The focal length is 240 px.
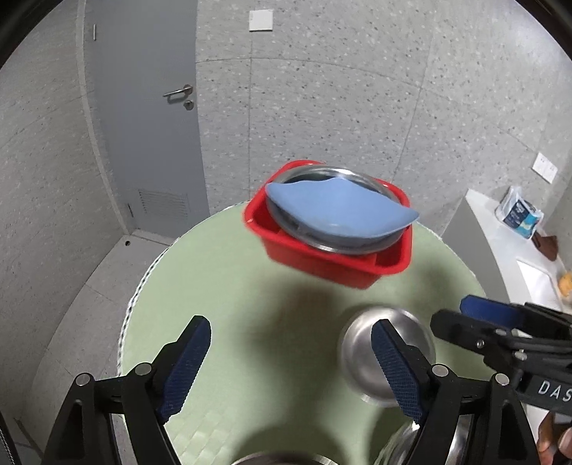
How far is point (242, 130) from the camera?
1.062 meters

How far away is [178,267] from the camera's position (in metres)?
0.384

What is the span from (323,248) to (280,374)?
18.3cm

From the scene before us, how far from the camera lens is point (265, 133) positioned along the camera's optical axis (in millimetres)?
1049

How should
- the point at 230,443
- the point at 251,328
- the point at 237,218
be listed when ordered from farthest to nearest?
the point at 237,218
the point at 251,328
the point at 230,443

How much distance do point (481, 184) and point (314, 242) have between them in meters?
1.080

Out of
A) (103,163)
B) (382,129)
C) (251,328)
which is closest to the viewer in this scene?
(251,328)

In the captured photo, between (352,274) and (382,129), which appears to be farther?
(382,129)

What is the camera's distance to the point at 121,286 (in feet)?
4.613

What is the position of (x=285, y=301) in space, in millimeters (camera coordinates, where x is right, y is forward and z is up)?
(-1, 353, -104)

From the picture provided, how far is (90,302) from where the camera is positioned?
4.160 ft

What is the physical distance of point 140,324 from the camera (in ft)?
0.983

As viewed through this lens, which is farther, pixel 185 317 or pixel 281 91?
pixel 281 91

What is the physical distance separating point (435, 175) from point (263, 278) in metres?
0.977

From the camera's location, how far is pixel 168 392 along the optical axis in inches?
2.23

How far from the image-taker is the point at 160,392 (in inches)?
2.14

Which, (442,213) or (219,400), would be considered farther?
(442,213)

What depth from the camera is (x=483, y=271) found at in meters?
0.669

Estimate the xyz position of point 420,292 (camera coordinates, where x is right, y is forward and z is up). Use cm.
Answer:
(23.4, 35.9, -10.0)

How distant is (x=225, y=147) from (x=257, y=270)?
3.088ft

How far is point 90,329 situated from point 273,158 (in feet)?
5.323

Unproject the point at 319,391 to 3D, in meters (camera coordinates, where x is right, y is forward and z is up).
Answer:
(0.043, 0.255, -0.201)

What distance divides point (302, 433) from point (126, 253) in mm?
1926
